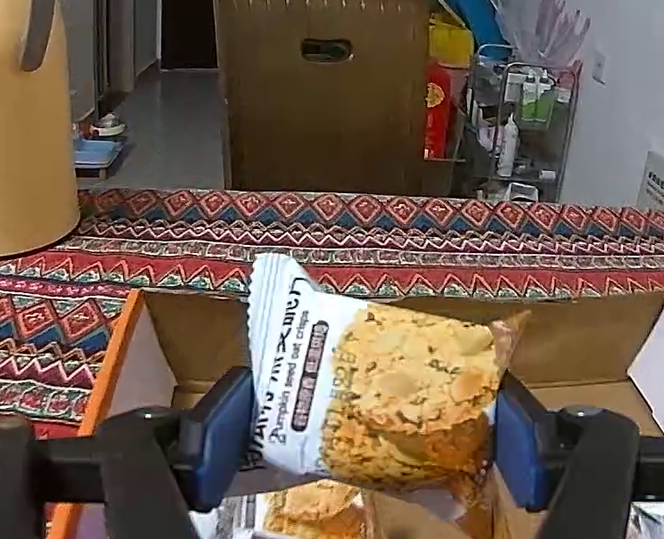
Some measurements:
Which sits further from the lens, point x=36, y=68 or point x=83, y=142?
point x=83, y=142
Which sits further from the lens, point x=334, y=104 or point x=498, y=28?
point x=498, y=28
Which sits further from the lens, point x=415, y=420 or point x=479, y=171?
point x=479, y=171
What's the camera's distance to point x=227, y=172, in metres?
1.147 meters
